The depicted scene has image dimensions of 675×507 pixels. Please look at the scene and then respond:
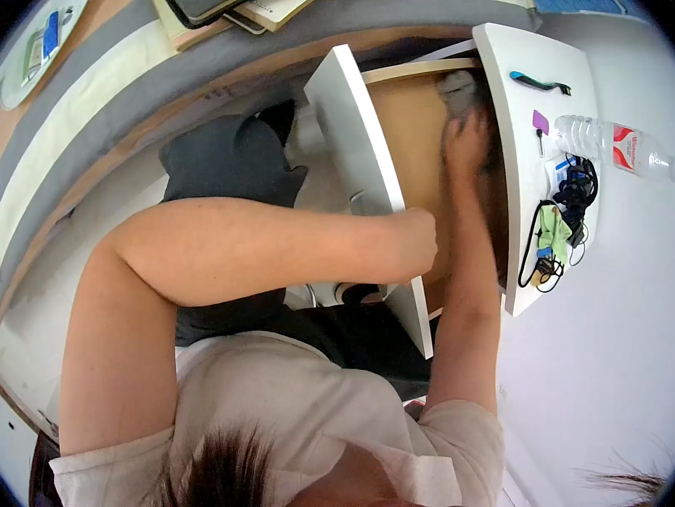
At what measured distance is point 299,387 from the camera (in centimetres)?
20.3

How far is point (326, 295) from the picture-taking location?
855mm

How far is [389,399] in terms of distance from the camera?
0.223m

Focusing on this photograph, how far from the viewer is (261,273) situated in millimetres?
171

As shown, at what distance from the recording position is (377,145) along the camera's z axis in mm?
234

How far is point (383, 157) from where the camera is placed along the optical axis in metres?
0.241

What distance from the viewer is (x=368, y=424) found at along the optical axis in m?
0.192

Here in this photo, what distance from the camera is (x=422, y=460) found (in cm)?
13.3

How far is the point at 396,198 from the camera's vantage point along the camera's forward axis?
0.849ft
